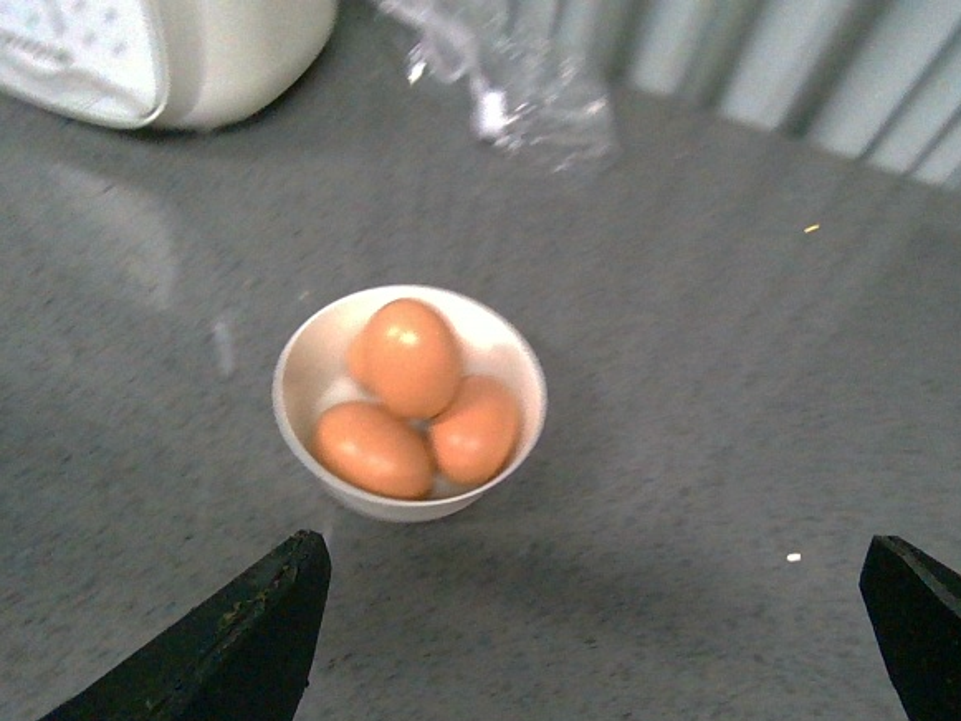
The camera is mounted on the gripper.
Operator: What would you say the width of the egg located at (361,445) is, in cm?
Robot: roughly 3.4 cm
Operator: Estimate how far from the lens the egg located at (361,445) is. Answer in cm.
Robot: The egg located at (361,445) sits about 28.0 cm away.
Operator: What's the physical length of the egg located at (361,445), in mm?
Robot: It measures roughly 57 mm.
